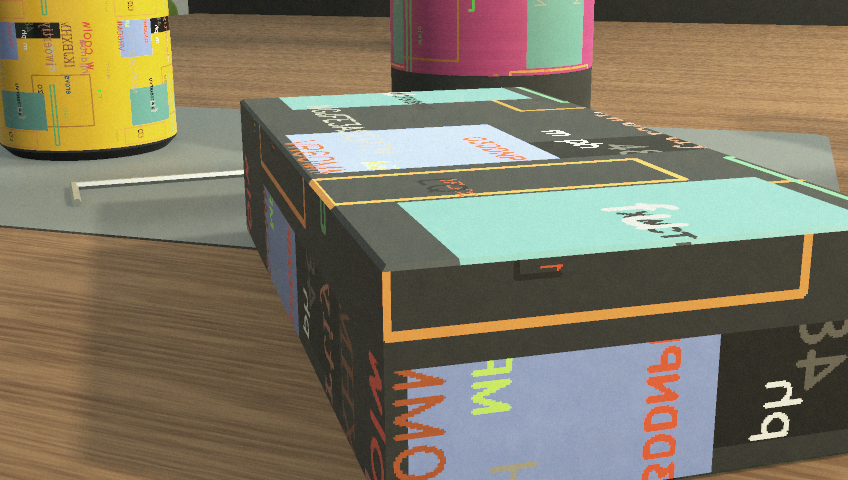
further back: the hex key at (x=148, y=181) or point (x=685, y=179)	The hex key at (x=148, y=181)
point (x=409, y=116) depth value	278 millimetres
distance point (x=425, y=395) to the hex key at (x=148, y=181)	259 millimetres
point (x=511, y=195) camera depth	188 millimetres
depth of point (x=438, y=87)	373 millimetres
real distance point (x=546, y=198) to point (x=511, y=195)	6 millimetres
